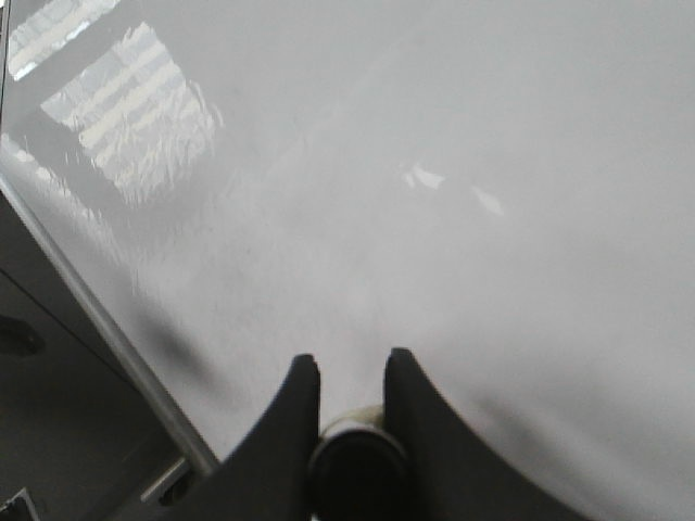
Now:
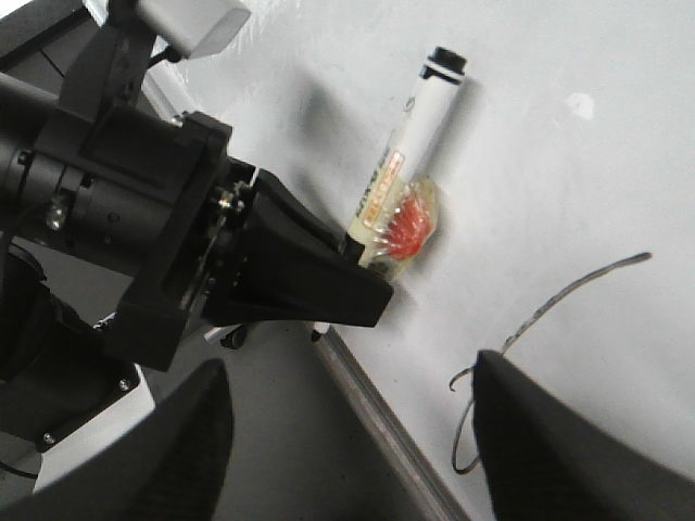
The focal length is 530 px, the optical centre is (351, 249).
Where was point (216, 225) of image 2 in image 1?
moved
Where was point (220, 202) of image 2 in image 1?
moved
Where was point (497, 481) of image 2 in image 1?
on the gripper
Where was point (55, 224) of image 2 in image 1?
moved
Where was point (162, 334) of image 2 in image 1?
moved
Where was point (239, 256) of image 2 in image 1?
moved
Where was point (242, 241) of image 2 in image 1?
moved
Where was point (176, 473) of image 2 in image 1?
on the gripper
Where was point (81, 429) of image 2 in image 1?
out of view
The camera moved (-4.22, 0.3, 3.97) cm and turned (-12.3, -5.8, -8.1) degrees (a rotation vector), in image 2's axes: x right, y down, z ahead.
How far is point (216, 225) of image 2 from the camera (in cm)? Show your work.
In image 1: it moved, so can't triangulate
Estimated depth ≈ 20.1 cm
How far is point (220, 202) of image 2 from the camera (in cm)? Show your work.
In image 1: it moved, so can't triangulate
Estimated depth ≈ 20.0 cm
